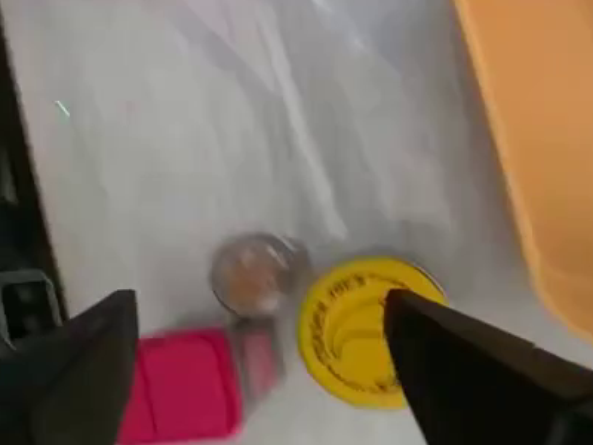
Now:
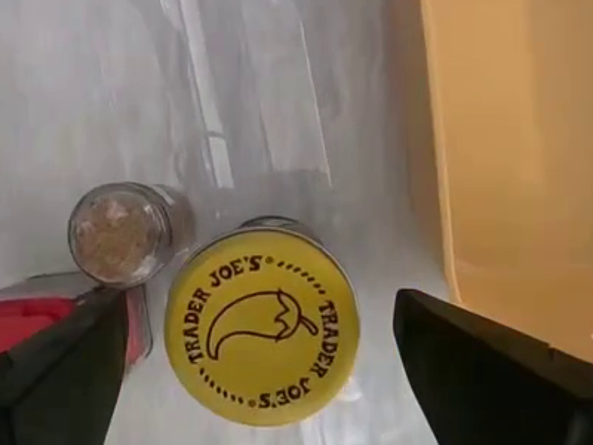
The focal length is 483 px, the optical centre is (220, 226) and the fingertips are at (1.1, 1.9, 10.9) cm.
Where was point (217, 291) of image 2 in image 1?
[334, 304]
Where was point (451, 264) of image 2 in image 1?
[532, 269]
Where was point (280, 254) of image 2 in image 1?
[381, 271]
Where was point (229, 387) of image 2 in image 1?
[351, 379]
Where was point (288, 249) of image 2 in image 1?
[387, 268]
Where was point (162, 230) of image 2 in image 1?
[284, 268]
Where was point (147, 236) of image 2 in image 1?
[273, 274]
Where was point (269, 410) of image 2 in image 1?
[385, 395]
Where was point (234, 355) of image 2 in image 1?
[353, 353]
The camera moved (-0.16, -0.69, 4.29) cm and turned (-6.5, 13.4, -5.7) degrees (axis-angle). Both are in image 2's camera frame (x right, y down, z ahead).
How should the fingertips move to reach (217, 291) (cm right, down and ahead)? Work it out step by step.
In image 1: (334, 304)
Lens distortion: small
With the camera's turn undone = (334, 304) rotated by (6.5, -13.4, 5.7) degrees = (213, 252)
Disparity in y = 252 - 291 = -39 px
Pixels from centre = 252 - 226 = 26 px
Depth = (focal length * move down - pixels from centre * move ahead) / disparity = (483 * (-0.69) - 26 * 4.29) / (-39) = (-333.27 - 111.54) / (-39) = -444.81 / (-39) = 11.4 cm
Right of the camera = (x - centre x) * depth / focal length = (217 - 220) * 11.4 / 483 = -0.1 cm
Down from the camera = (y - centre y) * depth / focal length = (291 - 226) * 11.4 / 483 = 1.5 cm
From the fingertips = (right, down, depth) - fingertips = (-0.1, 1.5, 11.4) - (1.1, 1.9, 10.9) = (-1.2, -0.4, 0.5) cm
If I closed now, would that point be between the fingertips? maybe
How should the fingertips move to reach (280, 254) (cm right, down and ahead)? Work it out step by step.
In image 1: (381, 271)
Lens distortion: small
With the camera's turn undone = (381, 271) rotated by (6.5, -13.4, 5.7) degrees = (260, 225)
Disparity in y = 225 - 254 = -29 px
Pixels from centre = 225 - 226 = -1 px
Depth = (focal length * move down - pixels from centre * move ahead) / disparity = (483 * (-0.69) - (-1) * 4.29) / (-29) = (-333.27 - (-4.29)) / (-29) = -328.98 / (-29) = 11.3 cm
Right of the camera = (x - centre x) * depth / focal length = (280 - 220) * 11.3 / 483 = 1.4 cm
Down from the camera = (y - centre y) * depth / focal length = (254 - 226) * 11.3 / 483 = 0.7 cm
From the fingertips = (right, down, depth) - fingertips = (1.4, 0.7, 11.3) - (1.1, 1.9, 10.9) = (0.3, -1.2, 0.4) cm
If I closed now, would that point be between the fingertips? maybe
